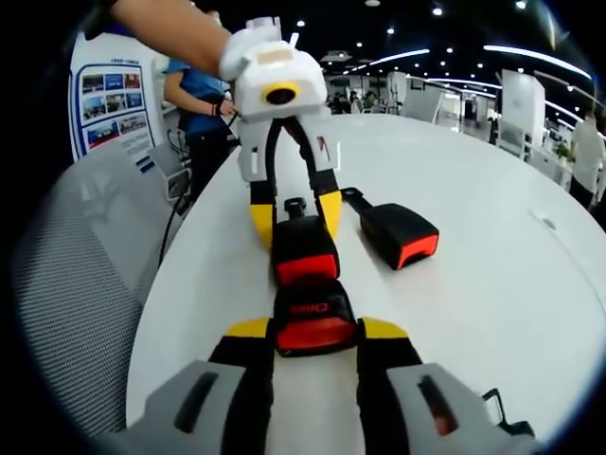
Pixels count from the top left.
pixel x=259, y=294 depth value (centimeters) = 16.1
pixel x=251, y=239 rearward offset from pixel x=401, y=282 (centimeters) = 7.0
depth of pixel x=316, y=123 (centimeters) = 17.3
measured depth of pixel x=374, y=66 (centimeters) = 449.1
